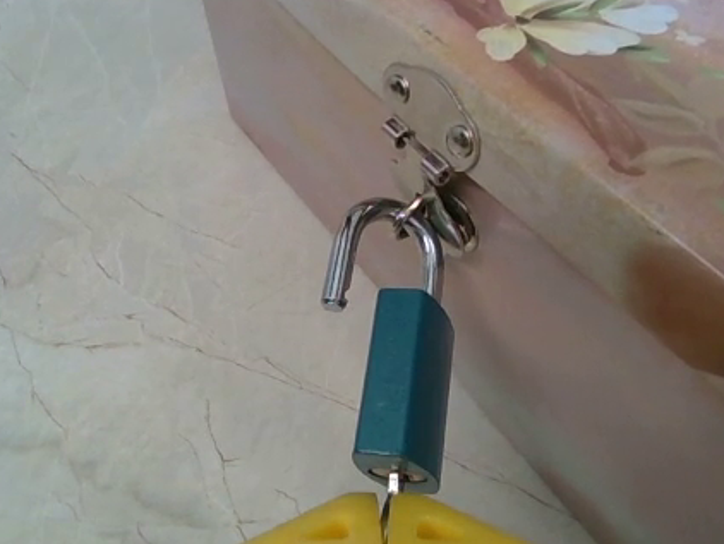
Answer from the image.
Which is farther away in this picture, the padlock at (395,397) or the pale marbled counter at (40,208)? pale marbled counter
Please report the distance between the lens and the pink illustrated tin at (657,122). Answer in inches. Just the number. 3.4
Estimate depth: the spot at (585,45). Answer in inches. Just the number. 3.9
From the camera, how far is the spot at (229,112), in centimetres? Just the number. 22.6
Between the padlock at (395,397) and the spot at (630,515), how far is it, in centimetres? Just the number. 5.6
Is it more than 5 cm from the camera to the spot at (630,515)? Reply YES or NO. YES
